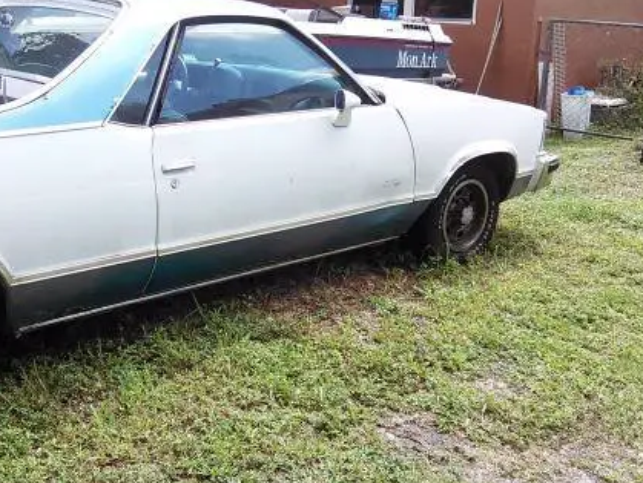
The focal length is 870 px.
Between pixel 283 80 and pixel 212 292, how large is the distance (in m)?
1.14

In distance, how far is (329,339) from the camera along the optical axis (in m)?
3.97

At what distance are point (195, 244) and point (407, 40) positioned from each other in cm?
669

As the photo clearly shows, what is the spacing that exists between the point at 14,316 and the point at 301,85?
70.4 inches

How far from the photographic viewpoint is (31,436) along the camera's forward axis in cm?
304

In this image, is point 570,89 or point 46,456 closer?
point 46,456

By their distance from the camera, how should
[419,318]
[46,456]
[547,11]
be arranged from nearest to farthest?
[46,456] → [419,318] → [547,11]

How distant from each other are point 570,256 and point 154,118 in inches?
117

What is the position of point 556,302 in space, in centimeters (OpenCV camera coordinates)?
(121, 32, 460)

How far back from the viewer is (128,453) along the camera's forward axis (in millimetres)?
2995

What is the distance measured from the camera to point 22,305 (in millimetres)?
3176

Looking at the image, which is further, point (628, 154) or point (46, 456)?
point (628, 154)

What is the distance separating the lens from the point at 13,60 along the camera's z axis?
3950 mm

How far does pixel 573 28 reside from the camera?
1190cm

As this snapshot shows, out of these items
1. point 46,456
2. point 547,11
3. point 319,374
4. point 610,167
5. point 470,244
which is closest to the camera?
point 46,456

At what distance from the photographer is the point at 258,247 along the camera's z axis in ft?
13.1

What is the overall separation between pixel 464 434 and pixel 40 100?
2017mm

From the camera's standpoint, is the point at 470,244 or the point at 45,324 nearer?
the point at 45,324

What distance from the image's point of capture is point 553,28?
1127 cm

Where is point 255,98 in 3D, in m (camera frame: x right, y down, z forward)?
(-0.30, -0.66, 4.00)

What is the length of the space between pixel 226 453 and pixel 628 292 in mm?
2697

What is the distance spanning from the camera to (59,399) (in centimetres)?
333

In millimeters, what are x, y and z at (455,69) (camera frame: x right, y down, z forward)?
(1825, -2355, 12061)
